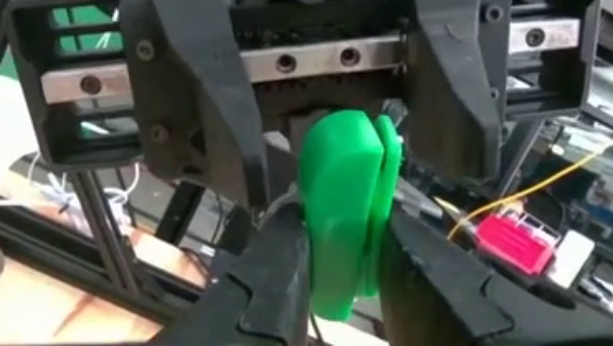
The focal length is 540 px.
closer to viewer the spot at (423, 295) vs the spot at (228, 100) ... The spot at (423, 295).
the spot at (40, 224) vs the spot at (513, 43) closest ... The spot at (513, 43).
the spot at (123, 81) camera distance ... 0.162 meters.
